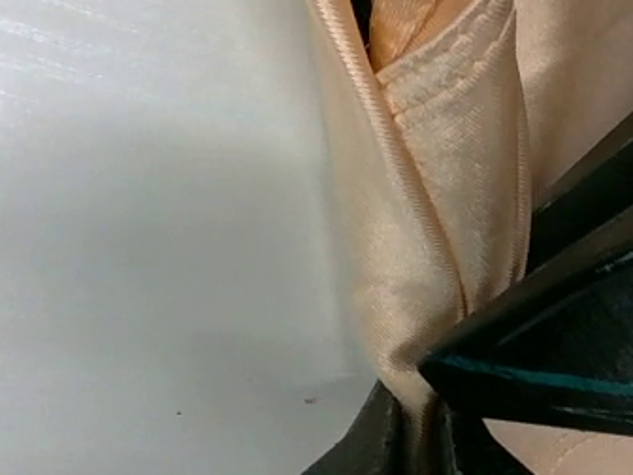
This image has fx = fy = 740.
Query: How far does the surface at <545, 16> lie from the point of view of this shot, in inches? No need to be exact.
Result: 5in.
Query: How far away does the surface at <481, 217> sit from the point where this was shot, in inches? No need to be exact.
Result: 5in.
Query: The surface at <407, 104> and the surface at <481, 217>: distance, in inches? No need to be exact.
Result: 1in.
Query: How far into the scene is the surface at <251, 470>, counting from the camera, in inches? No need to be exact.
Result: 6in.
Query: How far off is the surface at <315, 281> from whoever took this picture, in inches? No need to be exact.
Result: 5in.
